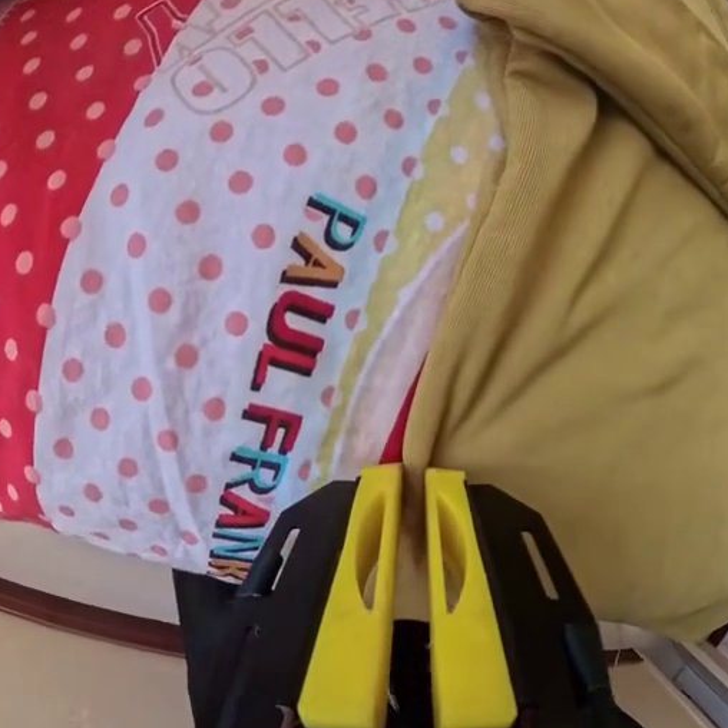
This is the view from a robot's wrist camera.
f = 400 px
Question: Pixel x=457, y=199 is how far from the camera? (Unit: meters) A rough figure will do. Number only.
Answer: 0.18

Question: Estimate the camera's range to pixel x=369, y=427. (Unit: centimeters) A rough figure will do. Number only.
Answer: 18

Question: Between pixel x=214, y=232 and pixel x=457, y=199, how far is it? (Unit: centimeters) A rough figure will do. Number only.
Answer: 10

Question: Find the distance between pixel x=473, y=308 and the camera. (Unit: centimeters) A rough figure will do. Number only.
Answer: 17

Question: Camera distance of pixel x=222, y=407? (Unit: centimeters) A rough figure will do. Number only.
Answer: 16

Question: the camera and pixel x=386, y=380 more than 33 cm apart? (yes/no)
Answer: No

